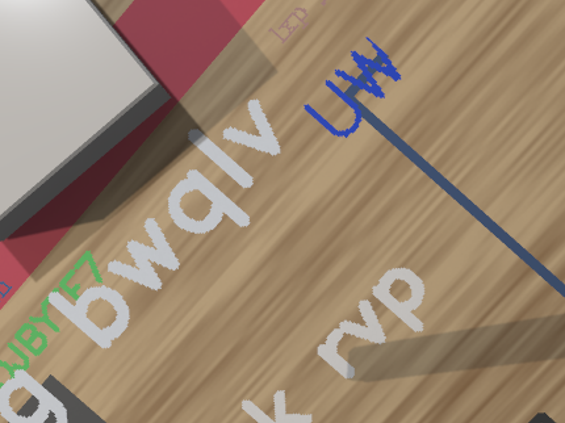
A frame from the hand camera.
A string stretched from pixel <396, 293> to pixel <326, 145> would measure 5 cm.
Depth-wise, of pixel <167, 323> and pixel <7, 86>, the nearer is pixel <7, 86>.
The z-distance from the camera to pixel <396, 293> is 18 cm.
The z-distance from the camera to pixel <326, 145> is 17 cm.
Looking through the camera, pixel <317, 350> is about 18 cm away.
